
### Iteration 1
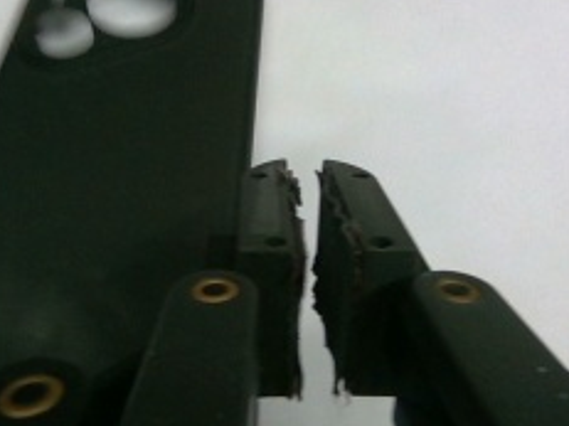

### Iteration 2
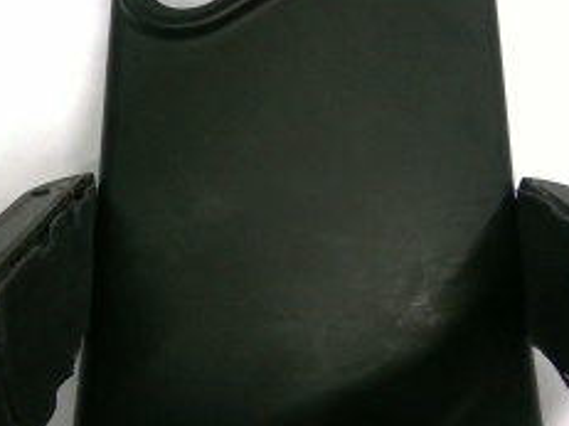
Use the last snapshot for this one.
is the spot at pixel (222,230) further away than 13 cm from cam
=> no
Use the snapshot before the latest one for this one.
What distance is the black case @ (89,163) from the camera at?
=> The black case @ (89,163) sits about 13.5 cm away.
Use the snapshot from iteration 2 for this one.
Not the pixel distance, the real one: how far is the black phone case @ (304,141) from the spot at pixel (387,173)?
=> I get 1.4 cm.
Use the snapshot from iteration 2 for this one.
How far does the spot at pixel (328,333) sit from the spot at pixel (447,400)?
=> I get 2.0 cm.
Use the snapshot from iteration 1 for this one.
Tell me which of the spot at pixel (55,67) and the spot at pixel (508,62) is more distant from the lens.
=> The spot at pixel (508,62) is more distant.
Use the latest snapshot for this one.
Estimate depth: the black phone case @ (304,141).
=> I'd estimate 8.7 cm.
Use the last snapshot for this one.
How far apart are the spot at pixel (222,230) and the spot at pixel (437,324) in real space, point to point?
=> It comes to 3.6 cm.
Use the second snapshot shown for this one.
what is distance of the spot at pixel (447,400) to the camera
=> The spot at pixel (447,400) sits about 8.2 cm away.
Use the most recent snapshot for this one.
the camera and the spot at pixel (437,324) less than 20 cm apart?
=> yes
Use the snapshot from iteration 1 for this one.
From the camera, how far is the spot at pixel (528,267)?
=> I'd say 15.1 cm.
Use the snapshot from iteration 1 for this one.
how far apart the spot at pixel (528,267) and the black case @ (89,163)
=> About 12.1 cm.
